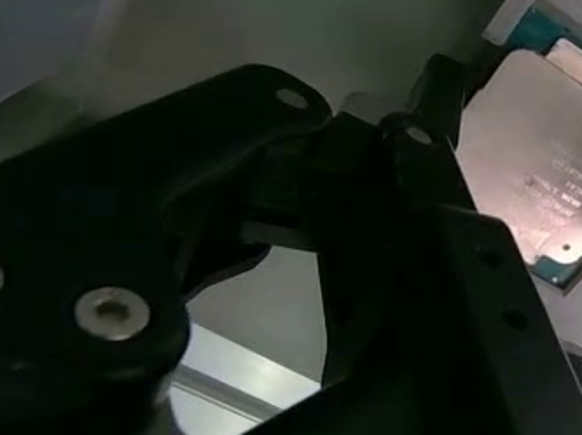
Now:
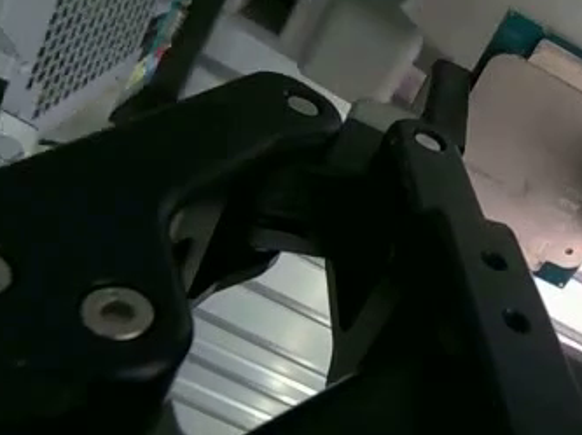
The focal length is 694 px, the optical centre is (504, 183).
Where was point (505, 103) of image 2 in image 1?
moved
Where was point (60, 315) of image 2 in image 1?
on the gripper
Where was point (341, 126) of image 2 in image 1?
on the gripper
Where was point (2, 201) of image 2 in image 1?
on the gripper
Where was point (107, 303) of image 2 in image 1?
on the gripper
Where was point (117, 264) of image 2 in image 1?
on the gripper
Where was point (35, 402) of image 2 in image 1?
on the gripper
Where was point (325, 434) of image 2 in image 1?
on the gripper
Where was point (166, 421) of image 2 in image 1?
on the gripper
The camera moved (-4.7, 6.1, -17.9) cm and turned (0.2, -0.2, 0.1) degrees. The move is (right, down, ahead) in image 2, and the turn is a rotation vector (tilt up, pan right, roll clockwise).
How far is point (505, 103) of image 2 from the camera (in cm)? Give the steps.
In image 1: it moved, so can't triangulate
Estimated depth ≈ 13.8 cm
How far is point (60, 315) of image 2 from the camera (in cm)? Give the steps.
In image 1: it moves with the camera, so can't triangulate
Estimated depth ≈ 5.9 cm
